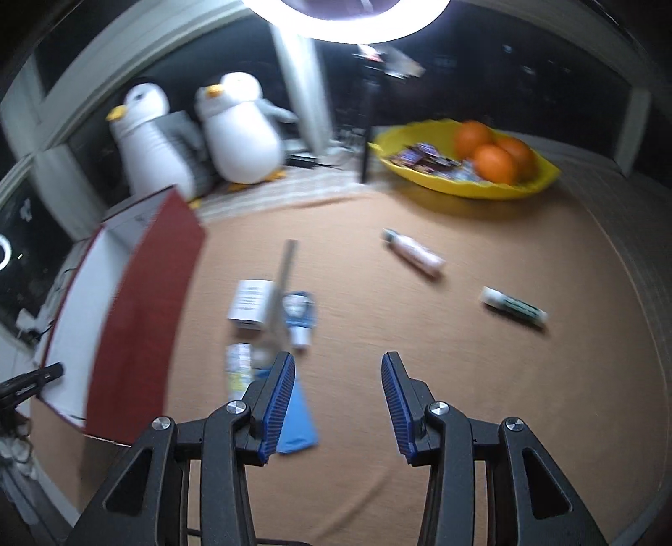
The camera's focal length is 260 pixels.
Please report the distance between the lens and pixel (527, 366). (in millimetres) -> Around 186 mm
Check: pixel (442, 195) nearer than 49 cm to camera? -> Yes
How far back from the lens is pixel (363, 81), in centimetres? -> Around 27.6 cm
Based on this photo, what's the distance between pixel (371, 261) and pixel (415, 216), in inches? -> Around 3.6 in
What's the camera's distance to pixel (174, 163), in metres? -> Around 0.346 m
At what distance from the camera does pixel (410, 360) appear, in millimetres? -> Around 214 mm
